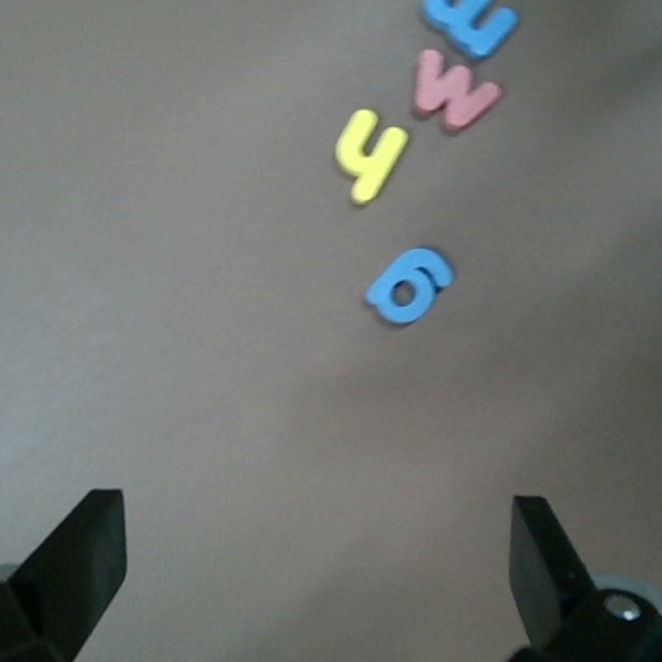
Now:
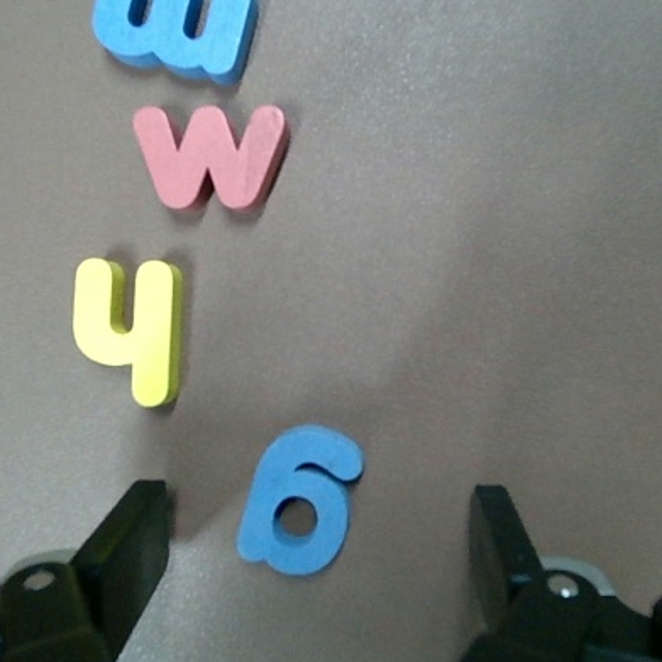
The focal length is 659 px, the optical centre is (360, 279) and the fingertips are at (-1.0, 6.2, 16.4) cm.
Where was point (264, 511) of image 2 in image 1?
[389, 281]
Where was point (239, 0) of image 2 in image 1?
[505, 23]
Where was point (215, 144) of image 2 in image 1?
[459, 88]
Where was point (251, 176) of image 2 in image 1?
[467, 113]
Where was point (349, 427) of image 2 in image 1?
[451, 260]
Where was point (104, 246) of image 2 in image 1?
[370, 107]
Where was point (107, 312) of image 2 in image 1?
[360, 141]
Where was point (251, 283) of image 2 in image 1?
[436, 165]
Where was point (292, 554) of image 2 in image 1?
[393, 308]
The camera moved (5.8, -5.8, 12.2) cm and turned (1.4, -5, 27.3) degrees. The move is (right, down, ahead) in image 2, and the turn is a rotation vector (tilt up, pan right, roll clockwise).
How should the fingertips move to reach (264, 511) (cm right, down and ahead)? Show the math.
In image 1: (389, 281)
Lens distortion: small
Corrected for the turn = (389, 281) rotated by (-1.4, 5, -27.3) degrees = (446, 269)
Disparity in y = 269 − 511 = -242 px
Pixels from centre = 269 − 279 = -10 px
Depth = (focal length × move down − pixels from centre × move ahead) ÷ disparity = (659 × (-5.8) − (-10) × 12.2) ÷ (-242) = (-3822.2 − (-122)) ÷ (-242) = -3700.2 ÷ (-242) = 15.3 cm
Right of the camera = (x − centre x) × depth ÷ focal length = (264 − 360) × 15.3 ÷ 659 = -2.2 cm
Down from the camera = (y − centre y) × depth ÷ focal length = (511 − 279) × 15.3 ÷ 659 = 5.4 cm
Offset = (right, down, depth) − fingertips = (-2.2, 5.4, 15.3) − (-1.0, 6.2, 16.4) = (-1.2, -0.8, -1.1) cm
Is that point where the fingertips would close? yes
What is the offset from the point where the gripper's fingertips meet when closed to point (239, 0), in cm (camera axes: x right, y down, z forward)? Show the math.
In image 1: (505, 23)
Lens distortion: small
Corrected for the turn = (505, 23) rotated by (-1.4, 5, -27.3) degrees = (431, -14)
Disparity in x = 431 − 239 = 192 px
Pixels from centre = 431 − 360 = 71 px
Depth = (focal length × move right − pixels from centre × move ahead) ÷ disparity = (659 × 5.8 − 71 × 12.2) ÷ 192 = (3822.2 − 866.2) ÷ 192 = 2956 ÷ 192 = 15.4 cm
Right of the camera = (x − centre x) × depth ÷ focal length = (239 − 360) × 15.4 ÷ 659 = -2.8 cm
Down from the camera = (y − centre y) × depth ÷ focal length = (0 − 279) × 15.4 ÷ 659 = -6.5 cm
Offset = (right, down, depth) − fingertips = (-2.8, -6.5, 15.4) − (-1.0, 6.2, 16.4) = (-1.8, -12.7, -1.0) cm
Is that point where the fingertips would close? no
